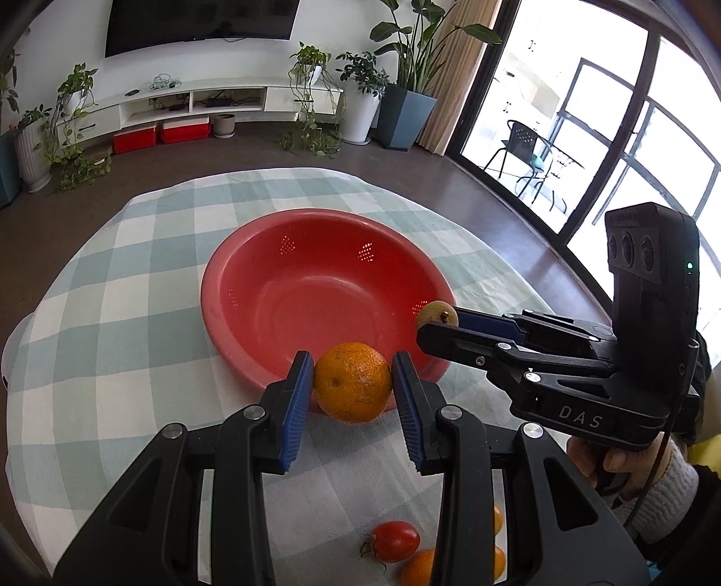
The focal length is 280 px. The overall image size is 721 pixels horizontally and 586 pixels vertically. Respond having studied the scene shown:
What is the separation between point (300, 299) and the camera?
0.836 ft

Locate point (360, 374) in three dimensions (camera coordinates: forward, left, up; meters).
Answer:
(0.112, -0.003, -0.036)

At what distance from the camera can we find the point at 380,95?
1.67 m

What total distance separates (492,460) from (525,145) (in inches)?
107.24

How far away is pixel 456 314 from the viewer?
0.17 m

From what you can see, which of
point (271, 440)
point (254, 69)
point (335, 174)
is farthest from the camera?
point (254, 69)

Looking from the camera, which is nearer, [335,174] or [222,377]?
[222,377]

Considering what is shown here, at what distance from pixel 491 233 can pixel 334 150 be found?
1.17m

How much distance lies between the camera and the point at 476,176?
2.26 meters

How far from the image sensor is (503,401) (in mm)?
227

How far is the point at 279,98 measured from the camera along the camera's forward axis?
1.44 meters

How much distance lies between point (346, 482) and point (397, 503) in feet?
0.13

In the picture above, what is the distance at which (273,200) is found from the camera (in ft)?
1.17

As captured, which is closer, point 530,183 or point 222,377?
point 222,377

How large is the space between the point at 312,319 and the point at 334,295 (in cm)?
3.6

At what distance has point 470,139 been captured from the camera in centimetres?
225.7

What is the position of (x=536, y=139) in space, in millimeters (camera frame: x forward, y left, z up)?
(1737, -1581, 1274)

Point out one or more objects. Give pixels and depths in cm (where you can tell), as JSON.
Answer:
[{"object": "red bowl", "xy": [325, 289], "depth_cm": 27.0}, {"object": "red tomato", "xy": [394, 540]}]
